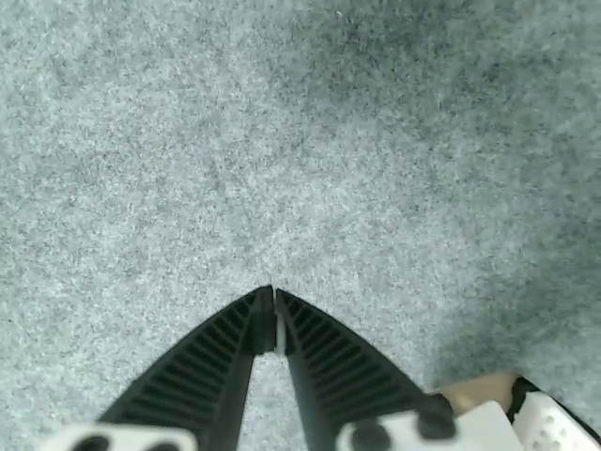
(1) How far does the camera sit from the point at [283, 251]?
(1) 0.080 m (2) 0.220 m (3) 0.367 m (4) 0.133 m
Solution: 2
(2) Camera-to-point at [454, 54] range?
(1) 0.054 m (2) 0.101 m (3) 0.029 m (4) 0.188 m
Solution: 4
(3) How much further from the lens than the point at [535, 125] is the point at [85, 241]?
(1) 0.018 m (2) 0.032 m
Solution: 2
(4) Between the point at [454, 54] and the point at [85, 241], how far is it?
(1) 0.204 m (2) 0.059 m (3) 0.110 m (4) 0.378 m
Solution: 1
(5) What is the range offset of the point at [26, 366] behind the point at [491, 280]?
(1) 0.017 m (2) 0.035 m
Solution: 2
